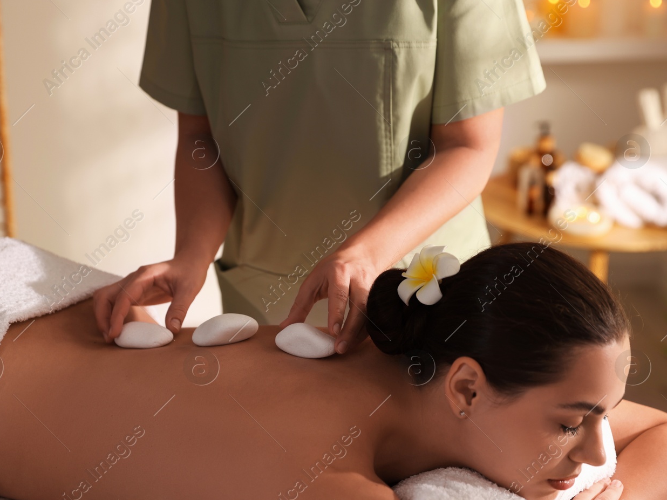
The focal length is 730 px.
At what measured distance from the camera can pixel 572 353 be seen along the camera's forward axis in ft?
2.81

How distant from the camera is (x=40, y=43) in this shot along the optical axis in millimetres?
2454

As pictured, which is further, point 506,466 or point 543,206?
point 543,206

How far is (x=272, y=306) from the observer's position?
4.63 ft

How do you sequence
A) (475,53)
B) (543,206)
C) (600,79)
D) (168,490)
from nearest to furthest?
(168,490)
(475,53)
(543,206)
(600,79)

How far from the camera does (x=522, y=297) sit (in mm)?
882

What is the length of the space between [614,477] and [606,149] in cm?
184

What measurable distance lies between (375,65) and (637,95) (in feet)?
7.17

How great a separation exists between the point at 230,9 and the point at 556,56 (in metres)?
1.82

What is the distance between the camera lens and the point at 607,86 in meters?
2.98

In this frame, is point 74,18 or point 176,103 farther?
point 74,18

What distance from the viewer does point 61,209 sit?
8.59 ft

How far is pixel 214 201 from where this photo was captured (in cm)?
133

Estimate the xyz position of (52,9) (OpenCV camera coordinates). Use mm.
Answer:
(-947, -812, 2438)

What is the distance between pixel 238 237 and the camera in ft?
4.70

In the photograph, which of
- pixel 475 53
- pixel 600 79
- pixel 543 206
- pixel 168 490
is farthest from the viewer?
pixel 600 79

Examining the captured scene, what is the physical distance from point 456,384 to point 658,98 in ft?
6.81

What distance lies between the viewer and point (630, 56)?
2.71 meters

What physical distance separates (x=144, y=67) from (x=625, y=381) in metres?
0.99

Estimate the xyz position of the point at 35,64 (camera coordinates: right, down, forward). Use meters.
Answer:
(-1.02, -0.63, 2.47)

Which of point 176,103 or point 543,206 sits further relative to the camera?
point 543,206

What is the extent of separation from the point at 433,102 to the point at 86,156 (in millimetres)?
1726

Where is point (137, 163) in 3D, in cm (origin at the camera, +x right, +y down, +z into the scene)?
(-71, -31, 263)
